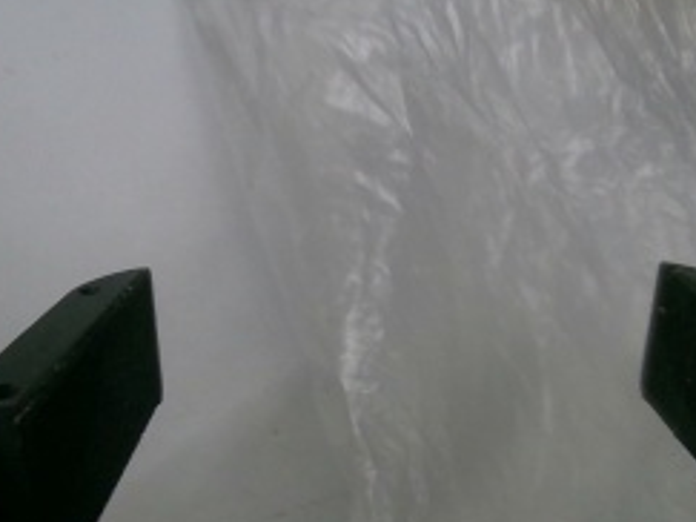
### From the camera's point of view, is pixel (284, 205) or pixel (628, 334) farther away?
pixel (284, 205)

### the depth at pixel (585, 53)? In mm, please.
177

### How far does the camera sit from pixel (474, 503)? In mm, please.
115

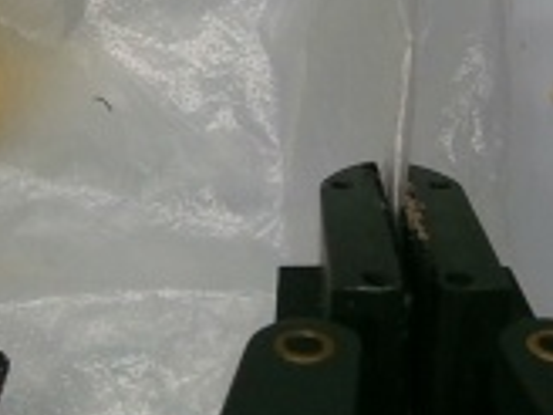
### From the camera's point of view, is pixel (551, 194) or pixel (510, 295) farther away?
pixel (551, 194)

### the depth at pixel (315, 369)? In mm, please.
67

### How far does the camera sit from pixel (547, 345)? In mm, please.
69

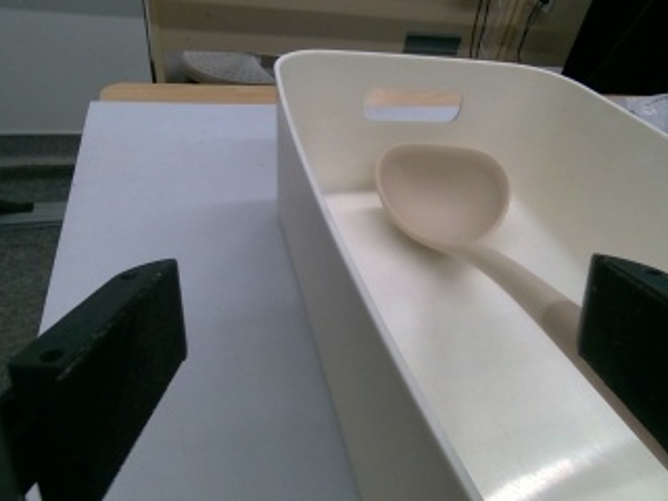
### From the camera's point of view, is pixel (332, 420) or pixel (466, 38) farther away?
pixel (466, 38)

### the depth at pixel (297, 176)? In mm, please.
181

### How far does the camera sit from pixel (495, 165)? In mm, please.
293

